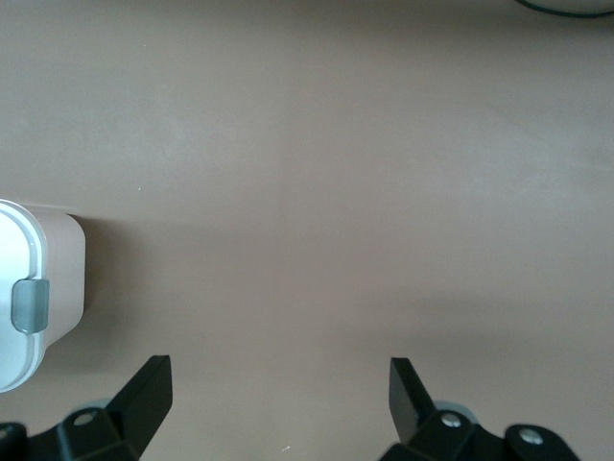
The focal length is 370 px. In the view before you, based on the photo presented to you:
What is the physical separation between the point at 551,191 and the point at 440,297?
0.810ft

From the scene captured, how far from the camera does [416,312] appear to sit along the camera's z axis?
0.610 m

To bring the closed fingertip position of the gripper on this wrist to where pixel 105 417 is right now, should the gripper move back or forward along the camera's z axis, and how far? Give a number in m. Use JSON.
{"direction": "back", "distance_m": 0.056}

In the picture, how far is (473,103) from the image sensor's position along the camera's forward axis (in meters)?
0.583

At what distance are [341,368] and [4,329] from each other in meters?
0.468

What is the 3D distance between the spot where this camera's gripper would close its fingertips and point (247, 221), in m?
0.446

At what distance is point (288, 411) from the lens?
2.034ft

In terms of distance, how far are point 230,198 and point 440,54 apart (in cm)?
40.0

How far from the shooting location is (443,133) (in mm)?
587

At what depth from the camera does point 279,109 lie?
580 millimetres

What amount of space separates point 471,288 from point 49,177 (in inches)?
27.67

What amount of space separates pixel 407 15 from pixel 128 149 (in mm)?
483

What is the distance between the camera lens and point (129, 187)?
0.587 meters

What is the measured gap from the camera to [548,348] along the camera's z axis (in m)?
0.618

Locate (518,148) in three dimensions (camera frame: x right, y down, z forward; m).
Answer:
(0.335, -0.134, 0.590)

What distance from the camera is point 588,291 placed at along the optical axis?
611mm

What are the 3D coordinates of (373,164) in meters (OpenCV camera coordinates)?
(0.102, -0.107, 0.589)

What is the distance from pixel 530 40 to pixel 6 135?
2.739ft

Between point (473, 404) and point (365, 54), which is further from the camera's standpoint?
point (473, 404)

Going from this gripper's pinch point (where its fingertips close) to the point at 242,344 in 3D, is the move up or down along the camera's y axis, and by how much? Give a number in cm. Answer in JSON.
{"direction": "down", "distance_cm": 12.5}

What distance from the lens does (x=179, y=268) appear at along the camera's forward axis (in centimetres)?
59.9

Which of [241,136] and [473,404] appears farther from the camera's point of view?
[473,404]

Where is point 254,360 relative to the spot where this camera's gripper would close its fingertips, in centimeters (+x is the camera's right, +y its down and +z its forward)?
(-8.0, 15.3, 44.9)

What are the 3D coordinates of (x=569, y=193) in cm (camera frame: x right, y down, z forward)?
(42.3, -6.3, 59.8)
